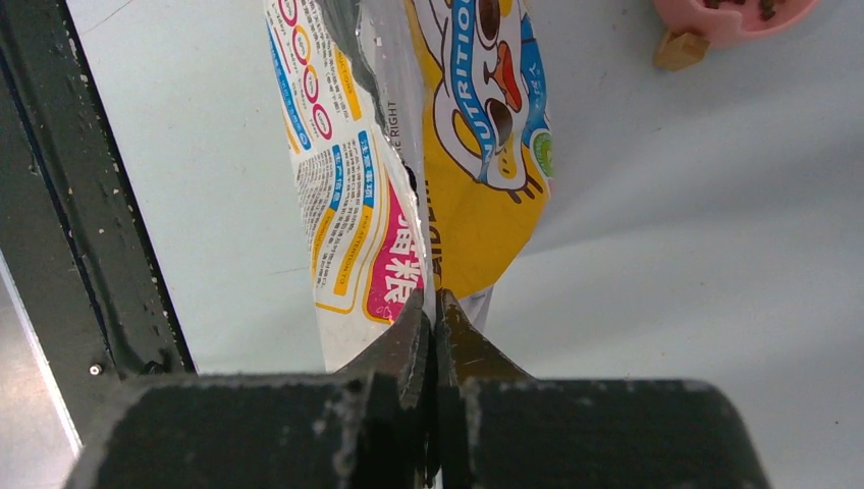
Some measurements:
The gripper's remaining advance to be level with the pink bowl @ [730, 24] is 0.249 m.
The approach-axis offset between the TCP and the thin cat-food bag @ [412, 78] is 0.061 m.
The side of the gripper that the pink bowl is on is the right.
